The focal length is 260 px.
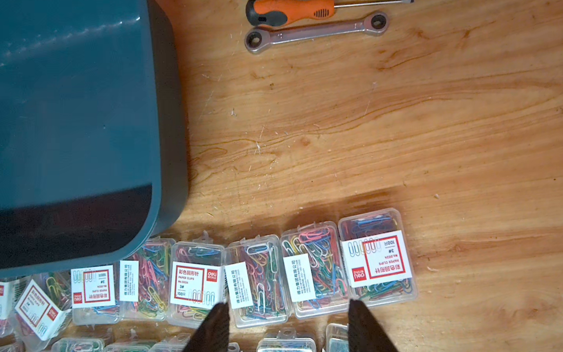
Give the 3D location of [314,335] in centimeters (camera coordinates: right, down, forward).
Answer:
(3.1, 13.7, 24.7)

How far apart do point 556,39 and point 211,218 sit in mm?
345

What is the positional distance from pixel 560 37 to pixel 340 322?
30.0 cm

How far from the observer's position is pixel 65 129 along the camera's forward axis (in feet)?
0.993

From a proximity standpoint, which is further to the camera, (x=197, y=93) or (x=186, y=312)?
(x=197, y=93)

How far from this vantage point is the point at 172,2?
0.287 metres

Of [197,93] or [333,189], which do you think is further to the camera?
[197,93]

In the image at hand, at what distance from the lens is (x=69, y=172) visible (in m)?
0.300

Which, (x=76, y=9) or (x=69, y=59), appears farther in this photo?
(x=69, y=59)

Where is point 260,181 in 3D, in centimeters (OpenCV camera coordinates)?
(-2.0, 0.5, 26.2)

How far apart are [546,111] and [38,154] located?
51.2 centimetres

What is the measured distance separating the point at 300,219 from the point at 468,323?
0.163 metres

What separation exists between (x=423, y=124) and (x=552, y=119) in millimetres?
102

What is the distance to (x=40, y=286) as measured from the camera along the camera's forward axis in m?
0.279

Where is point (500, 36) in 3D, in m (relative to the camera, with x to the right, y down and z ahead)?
(0.194, -0.115, 0.222)

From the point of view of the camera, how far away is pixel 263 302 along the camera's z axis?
0.776ft

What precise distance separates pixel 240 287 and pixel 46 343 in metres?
0.220

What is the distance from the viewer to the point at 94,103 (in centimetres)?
29.6

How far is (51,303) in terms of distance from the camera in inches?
10.77

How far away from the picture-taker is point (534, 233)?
21.3 cm

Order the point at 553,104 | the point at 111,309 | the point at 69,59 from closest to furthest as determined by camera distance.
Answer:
the point at 553,104
the point at 111,309
the point at 69,59

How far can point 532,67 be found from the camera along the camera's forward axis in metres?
0.216

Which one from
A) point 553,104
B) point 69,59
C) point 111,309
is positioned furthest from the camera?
point 69,59
